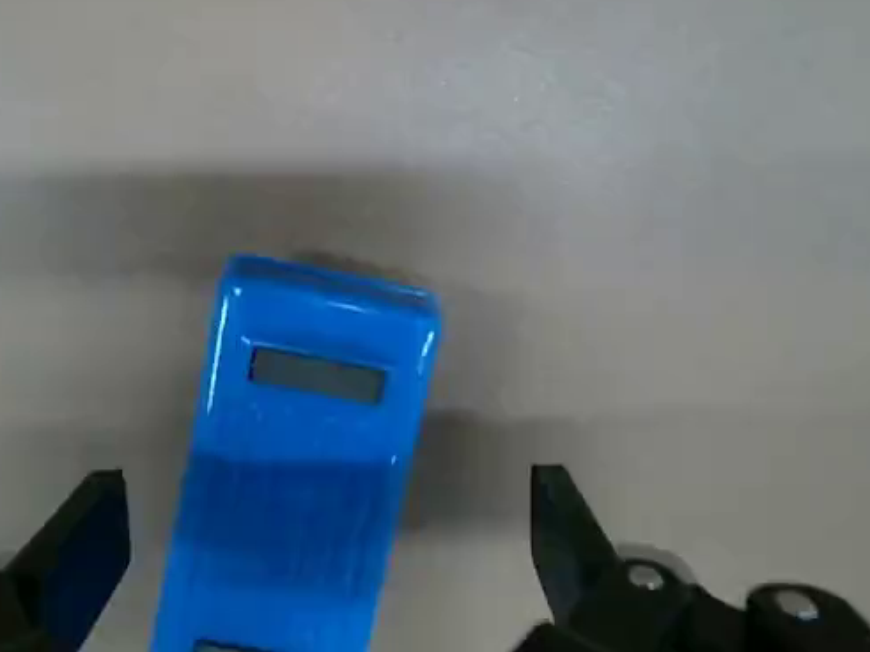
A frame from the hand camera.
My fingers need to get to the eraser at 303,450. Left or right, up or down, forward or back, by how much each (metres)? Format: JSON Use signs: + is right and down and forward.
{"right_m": -0.007, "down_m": -0.005, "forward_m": 0.000}

